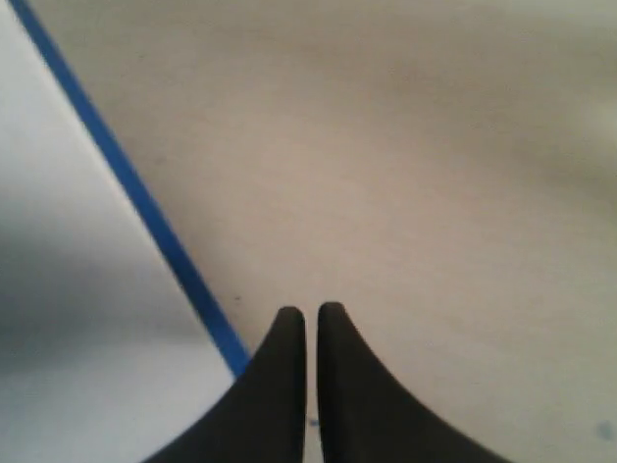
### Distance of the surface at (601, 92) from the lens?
16.0 cm

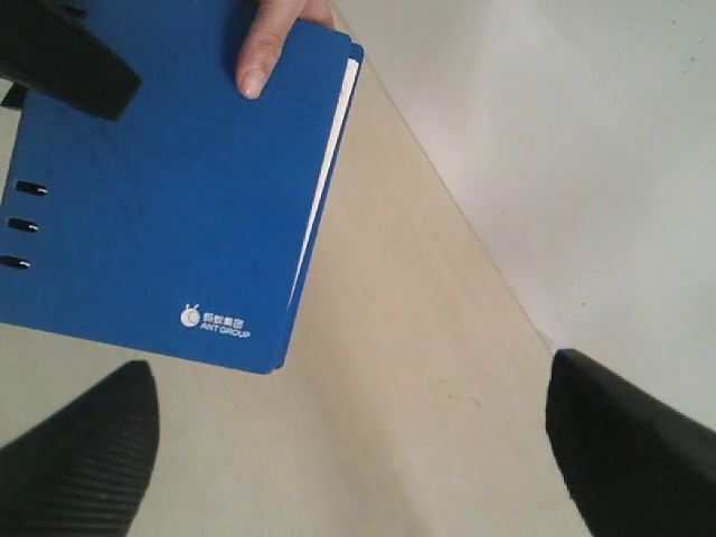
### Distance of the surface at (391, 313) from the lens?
50.8 cm

